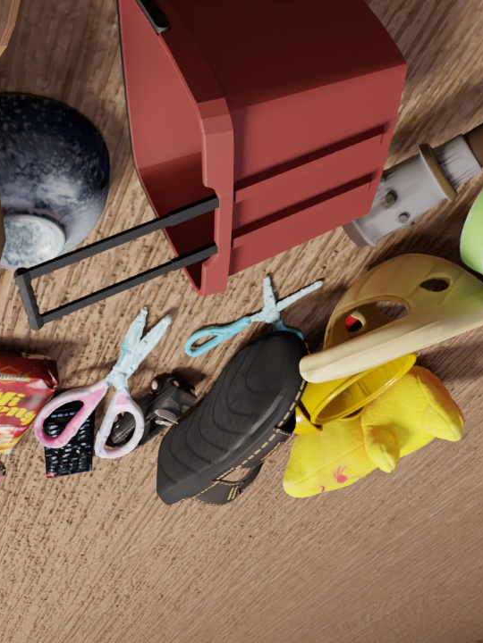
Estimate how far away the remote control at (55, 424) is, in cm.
76.5
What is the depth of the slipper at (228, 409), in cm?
74.2
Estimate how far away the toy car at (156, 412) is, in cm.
74.4
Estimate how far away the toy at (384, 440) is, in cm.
85.6
